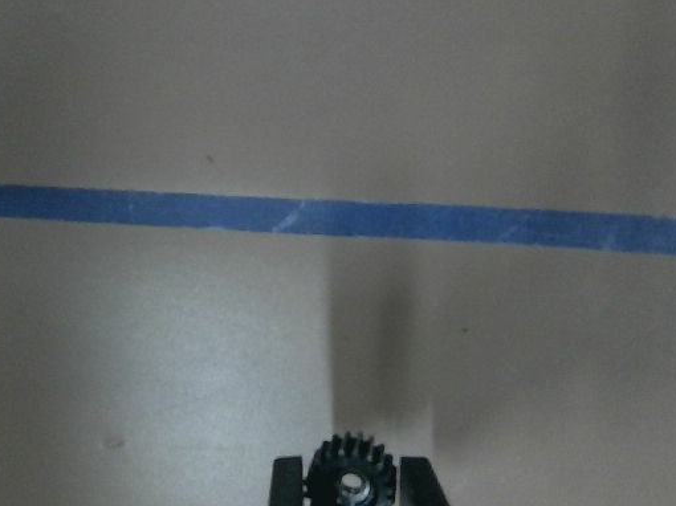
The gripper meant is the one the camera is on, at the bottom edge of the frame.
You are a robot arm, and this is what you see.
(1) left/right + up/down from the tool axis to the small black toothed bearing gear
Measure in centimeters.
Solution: right by 0.0 centimetres, up by 0.3 centimetres
